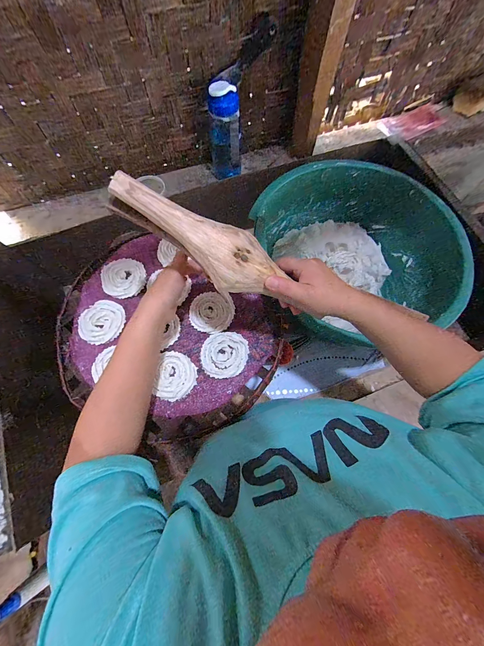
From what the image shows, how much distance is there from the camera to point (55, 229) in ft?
2.19

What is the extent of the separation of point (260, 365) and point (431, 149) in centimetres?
89.9

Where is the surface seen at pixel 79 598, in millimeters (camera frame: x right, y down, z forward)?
(-118, 199, 191)

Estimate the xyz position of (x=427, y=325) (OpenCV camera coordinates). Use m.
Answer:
(0.229, 0.003, 0.325)

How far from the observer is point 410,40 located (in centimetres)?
62.1

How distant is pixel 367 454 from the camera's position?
25.5 centimetres

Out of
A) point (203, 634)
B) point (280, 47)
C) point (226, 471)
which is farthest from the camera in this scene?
point (280, 47)

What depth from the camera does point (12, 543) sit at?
33.4 cm

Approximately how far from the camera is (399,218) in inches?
25.43

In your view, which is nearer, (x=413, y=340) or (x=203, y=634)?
(x=203, y=634)

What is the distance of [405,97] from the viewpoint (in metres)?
0.76

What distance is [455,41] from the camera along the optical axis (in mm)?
648

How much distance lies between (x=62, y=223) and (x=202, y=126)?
0.43 m

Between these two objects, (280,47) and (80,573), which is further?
(280,47)

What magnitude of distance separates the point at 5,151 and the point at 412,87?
1037 mm

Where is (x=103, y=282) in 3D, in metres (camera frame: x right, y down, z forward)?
(-0.252, -0.074, 0.480)

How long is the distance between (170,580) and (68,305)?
434mm

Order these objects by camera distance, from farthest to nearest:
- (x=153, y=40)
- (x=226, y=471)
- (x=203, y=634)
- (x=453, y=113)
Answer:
1. (x=453, y=113)
2. (x=153, y=40)
3. (x=226, y=471)
4. (x=203, y=634)

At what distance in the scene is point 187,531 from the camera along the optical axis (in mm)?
219

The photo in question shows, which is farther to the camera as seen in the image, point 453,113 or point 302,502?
point 453,113

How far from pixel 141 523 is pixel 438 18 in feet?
3.56

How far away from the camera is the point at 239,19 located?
48.0cm

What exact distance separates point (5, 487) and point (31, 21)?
0.68 meters
